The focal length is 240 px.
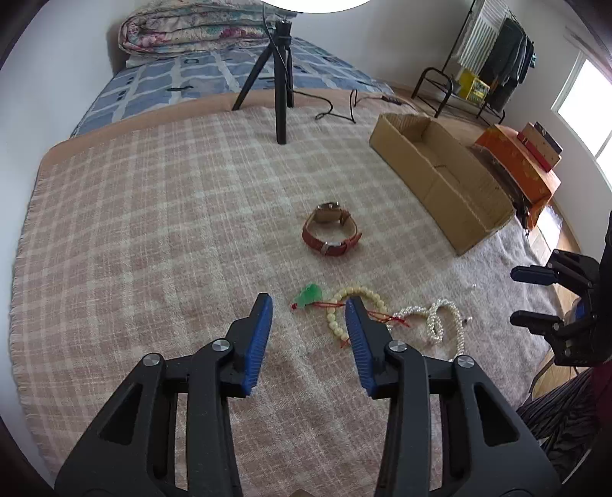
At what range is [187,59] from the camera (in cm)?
59.9

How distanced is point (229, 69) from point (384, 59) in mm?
1604

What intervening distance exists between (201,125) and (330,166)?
0.754ft

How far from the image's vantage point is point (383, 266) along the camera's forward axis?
0.255m

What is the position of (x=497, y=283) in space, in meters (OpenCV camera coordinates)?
(0.301, 0.067, 0.279)

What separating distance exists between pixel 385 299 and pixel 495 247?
274 millimetres

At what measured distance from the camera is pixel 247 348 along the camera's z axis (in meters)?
0.077

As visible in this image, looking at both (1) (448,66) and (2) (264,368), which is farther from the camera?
(1) (448,66)

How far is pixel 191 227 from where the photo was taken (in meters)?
0.234

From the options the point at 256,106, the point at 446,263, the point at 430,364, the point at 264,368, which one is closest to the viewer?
the point at 430,364

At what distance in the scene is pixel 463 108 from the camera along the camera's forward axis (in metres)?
2.008

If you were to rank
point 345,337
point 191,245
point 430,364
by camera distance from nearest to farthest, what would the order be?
point 430,364, point 345,337, point 191,245

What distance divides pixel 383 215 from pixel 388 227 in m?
0.020

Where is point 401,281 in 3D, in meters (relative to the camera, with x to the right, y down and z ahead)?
(0.107, 0.045, 0.249)

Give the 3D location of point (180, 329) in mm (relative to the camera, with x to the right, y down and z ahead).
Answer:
(-112, 78, 178)

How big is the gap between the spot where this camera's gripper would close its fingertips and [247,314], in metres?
0.093

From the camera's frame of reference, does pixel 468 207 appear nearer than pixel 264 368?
No

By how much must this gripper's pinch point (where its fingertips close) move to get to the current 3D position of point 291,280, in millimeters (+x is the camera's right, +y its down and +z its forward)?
(-14, 3, 96)

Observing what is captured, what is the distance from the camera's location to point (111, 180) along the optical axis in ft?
0.794

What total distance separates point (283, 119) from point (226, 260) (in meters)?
0.243

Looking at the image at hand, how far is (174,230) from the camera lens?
22.7 centimetres

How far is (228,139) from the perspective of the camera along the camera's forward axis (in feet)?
1.071

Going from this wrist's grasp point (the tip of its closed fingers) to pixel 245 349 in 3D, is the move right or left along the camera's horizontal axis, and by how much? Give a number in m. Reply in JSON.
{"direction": "left", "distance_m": 0.022}

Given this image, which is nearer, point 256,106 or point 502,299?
point 502,299

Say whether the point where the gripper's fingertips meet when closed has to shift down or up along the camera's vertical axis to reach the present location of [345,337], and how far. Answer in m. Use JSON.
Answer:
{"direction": "down", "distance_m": 0.053}

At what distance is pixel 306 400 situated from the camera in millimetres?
169

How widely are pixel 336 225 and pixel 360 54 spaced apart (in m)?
1.853
